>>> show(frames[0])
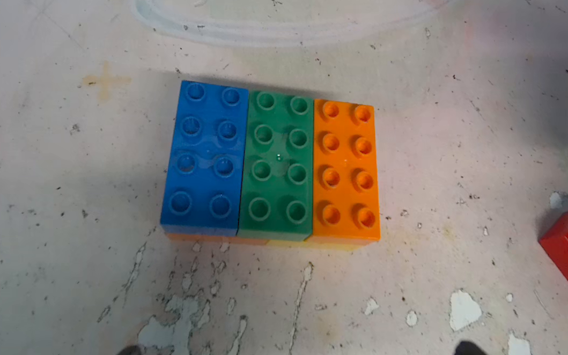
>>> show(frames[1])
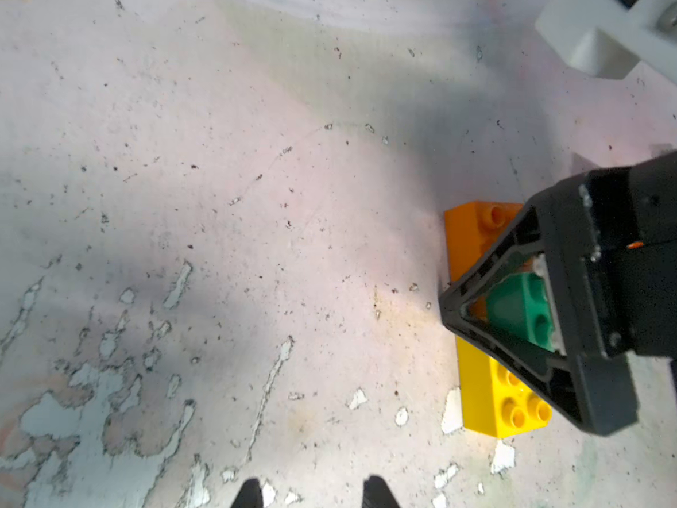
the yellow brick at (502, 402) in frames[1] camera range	6 inches
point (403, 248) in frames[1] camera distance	7 inches
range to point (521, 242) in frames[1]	5 inches
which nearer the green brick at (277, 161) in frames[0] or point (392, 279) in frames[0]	The green brick at (277, 161) in frames[0]
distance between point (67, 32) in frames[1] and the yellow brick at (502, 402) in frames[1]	8 inches
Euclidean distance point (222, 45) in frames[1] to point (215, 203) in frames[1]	2 inches
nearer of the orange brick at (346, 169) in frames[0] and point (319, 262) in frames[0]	The orange brick at (346, 169) in frames[0]
